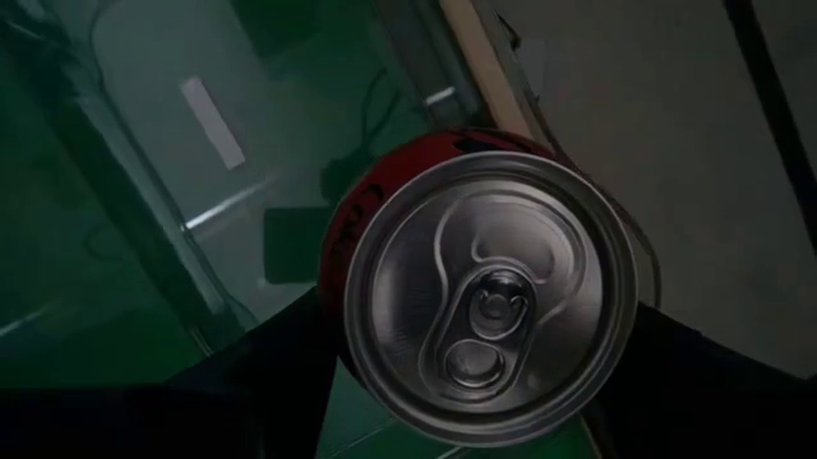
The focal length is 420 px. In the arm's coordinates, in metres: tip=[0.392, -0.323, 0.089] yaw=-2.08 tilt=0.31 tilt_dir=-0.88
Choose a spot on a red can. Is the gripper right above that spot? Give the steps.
Red can: pixel (492, 300)
Where the gripper would land: (451, 302)
Gap right in the picture ≈ 0.001 m
Gap up in the picture ≈ 0.009 m
Picture right, in the arm's axes = (cos(yaw), sin(yaw)) = (cos(-2.08), sin(-2.08)) = (-0.487, -0.873)
Picture up, in the arm's axes = (-sin(yaw), cos(yaw)) = (0.873, -0.487)
Move = gap right × picture right + gap up × picture up = 0.001 × (-0.487, -0.873) + 0.009 × (0.873, -0.487) = (0.007, -0.005) m
Target = tip + move = (0.392, -0.323) + (0.007, -0.005) = (0.399, -0.328) m
Length of the move = √(0.007² + (-0.005)²) = 0.009 m
Lined up (within 0.02 m)? 0.009 < 0.02, so yes
